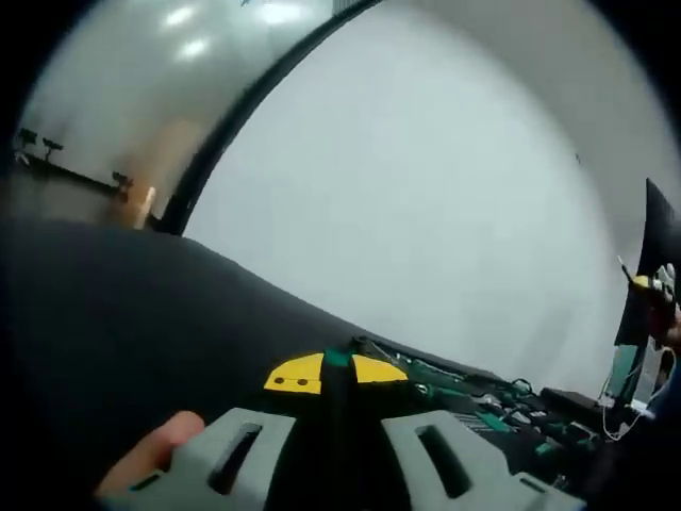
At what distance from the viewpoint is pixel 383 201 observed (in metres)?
0.601

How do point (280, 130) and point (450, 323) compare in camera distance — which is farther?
point (450, 323)

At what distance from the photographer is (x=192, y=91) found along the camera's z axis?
307mm

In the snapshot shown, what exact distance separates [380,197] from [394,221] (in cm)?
7.7

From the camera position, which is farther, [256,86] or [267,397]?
[256,86]

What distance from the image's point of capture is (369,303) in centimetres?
60.4

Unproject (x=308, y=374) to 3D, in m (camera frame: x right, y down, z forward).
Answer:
(-0.016, 0.052, 0.089)

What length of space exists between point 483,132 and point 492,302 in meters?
0.647

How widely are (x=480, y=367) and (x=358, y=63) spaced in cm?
121.3

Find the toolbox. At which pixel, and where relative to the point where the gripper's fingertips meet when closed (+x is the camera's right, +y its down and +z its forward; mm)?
(484, 410), offset (182, 149, 73)

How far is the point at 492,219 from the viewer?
0.664 metres

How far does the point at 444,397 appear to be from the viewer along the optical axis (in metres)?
0.209

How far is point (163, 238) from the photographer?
34.9 centimetres

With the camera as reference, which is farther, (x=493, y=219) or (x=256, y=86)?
(x=493, y=219)

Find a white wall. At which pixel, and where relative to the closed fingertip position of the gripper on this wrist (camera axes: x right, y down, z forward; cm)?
(426, 181), offset (24.4, -27.2, 49.5)

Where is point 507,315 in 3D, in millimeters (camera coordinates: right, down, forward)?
(629, 233, 690)

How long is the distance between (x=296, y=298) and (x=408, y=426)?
1.721 feet

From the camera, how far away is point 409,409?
61 mm

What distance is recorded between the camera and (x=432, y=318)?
0.635m

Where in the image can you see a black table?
(117, 319)
